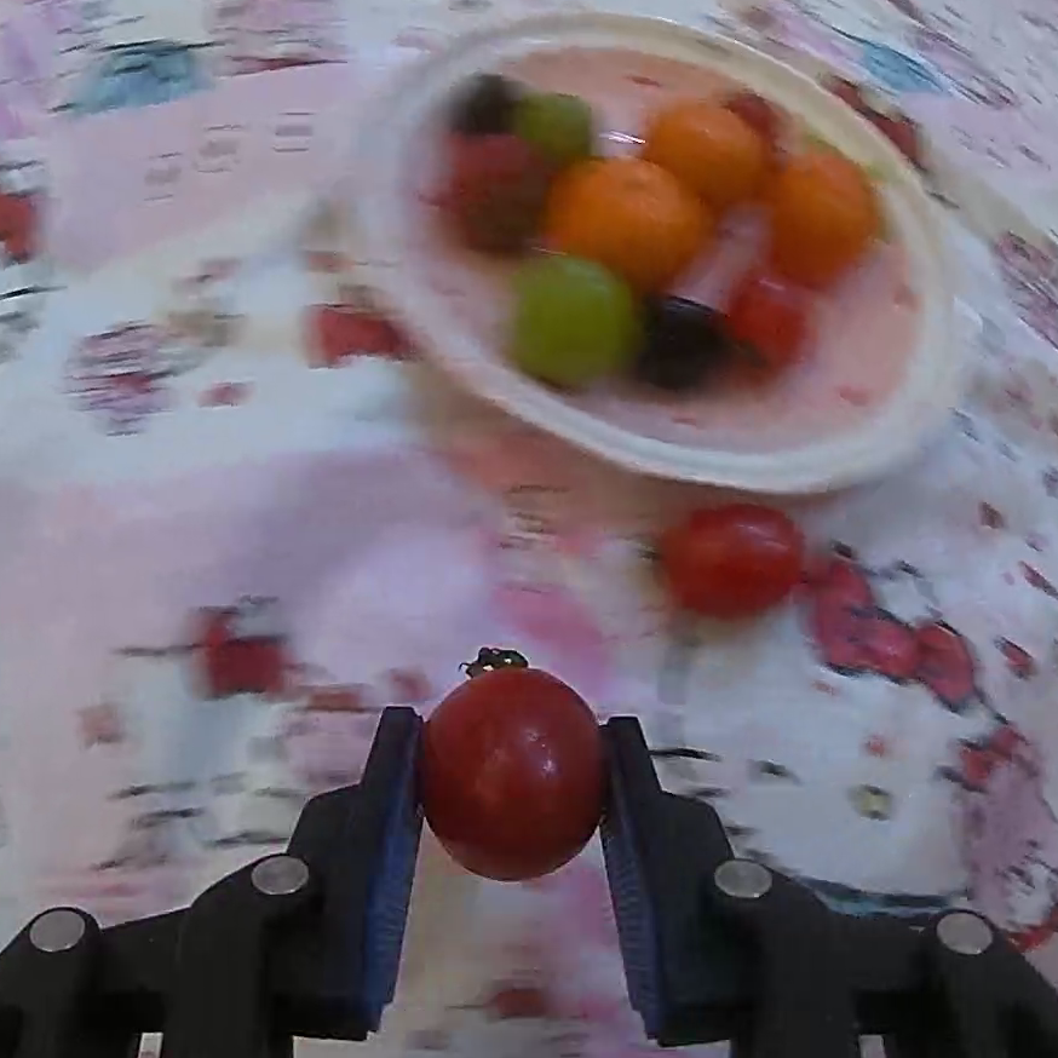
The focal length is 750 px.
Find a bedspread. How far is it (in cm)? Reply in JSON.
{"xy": [17, 523], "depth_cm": 14.4}
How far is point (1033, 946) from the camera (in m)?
0.13
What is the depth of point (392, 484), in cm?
17.2
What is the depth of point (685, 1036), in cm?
6.4
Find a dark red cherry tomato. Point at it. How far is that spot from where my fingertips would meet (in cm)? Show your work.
Where the fingertips would meet: pixel (505, 742), depth: about 13.1 cm
Dark red cherry tomato: pixel (512, 792), depth: about 10.0 cm
Forward = object depth - fingertip depth = 10.0 - 13.1 = -3.1 cm
Right of the fingertips: about 0.1 cm
Down from the fingertips: about -0.1 cm
Total distance = sqrt(forward^2 + right^2 + down^2) = sqrt((-3.1)^2 + 0.1^2 + (-0.1)^2) = 3.1 cm
